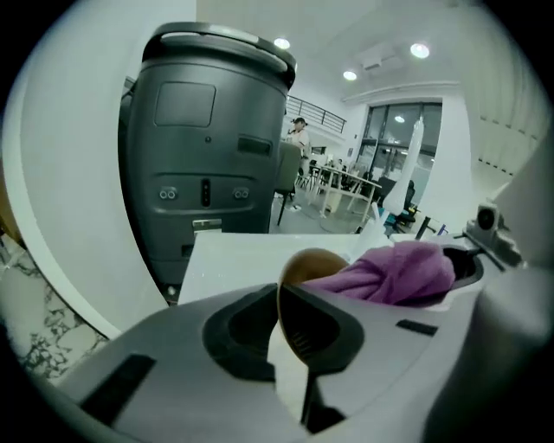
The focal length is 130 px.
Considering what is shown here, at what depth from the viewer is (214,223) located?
0.42 meters

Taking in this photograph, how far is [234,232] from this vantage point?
47.5cm

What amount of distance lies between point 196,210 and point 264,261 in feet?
0.92

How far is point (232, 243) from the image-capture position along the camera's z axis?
26.5 cm

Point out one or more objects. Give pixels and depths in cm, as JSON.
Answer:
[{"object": "dark bin", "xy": [212, 139], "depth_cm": 30.4}]

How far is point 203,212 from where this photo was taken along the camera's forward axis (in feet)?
1.26

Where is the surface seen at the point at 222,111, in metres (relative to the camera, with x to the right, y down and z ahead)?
(-0.148, -0.296, 0.278)

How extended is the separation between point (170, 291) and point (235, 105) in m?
0.74

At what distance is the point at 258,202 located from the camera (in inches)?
19.04

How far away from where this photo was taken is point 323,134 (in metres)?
4.71

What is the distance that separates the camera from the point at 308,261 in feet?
0.42

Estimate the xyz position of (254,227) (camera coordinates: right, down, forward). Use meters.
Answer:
(-0.094, 0.030, 0.521)

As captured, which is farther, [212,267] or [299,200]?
[299,200]

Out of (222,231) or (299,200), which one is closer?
(222,231)

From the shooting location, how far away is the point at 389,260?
75mm

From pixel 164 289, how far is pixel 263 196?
0.60 metres

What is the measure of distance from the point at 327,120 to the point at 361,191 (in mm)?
4161
